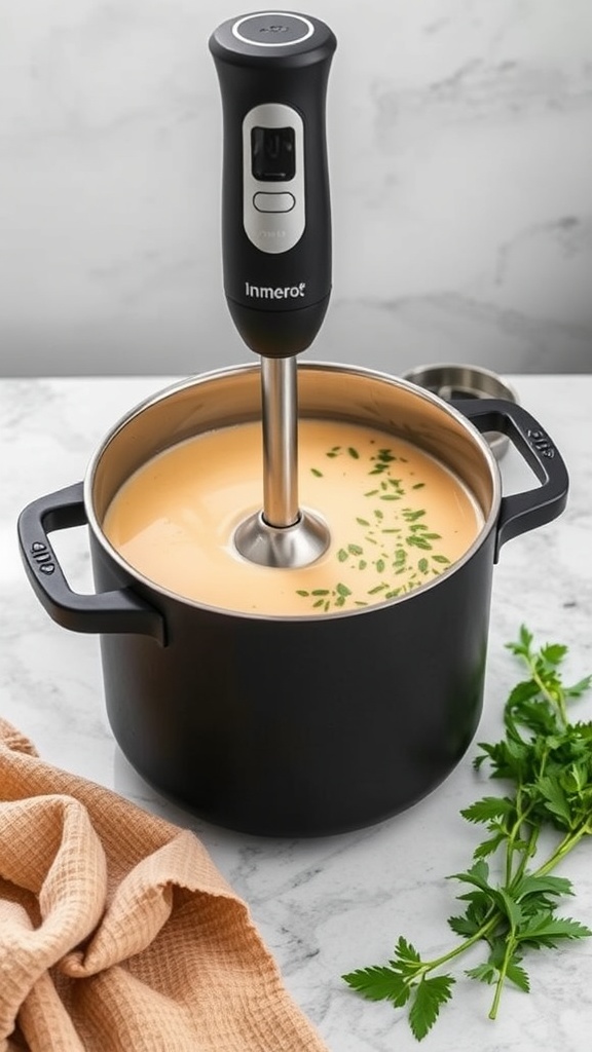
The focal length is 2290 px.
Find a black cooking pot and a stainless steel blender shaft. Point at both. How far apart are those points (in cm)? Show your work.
Black cooking pot: pixel (297, 670), depth ~ 114.0 cm
Stainless steel blender shaft: pixel (281, 480), depth ~ 121.8 cm
Difference across the image ~ 9.7 cm
Depth difference = 121.8 - 114.0 = 7.8 cm
Distance = sqrt(difference across the image**2 + depth difference**2) = sqrt(9.7**2 + 7.8**2) = 12.4 cm
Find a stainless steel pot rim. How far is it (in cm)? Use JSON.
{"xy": [302, 367], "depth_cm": 130.3}
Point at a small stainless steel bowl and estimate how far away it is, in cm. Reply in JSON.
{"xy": [465, 388], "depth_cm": 160.3}
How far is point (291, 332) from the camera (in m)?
1.124
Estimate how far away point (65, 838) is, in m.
1.162
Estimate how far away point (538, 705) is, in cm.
131.4
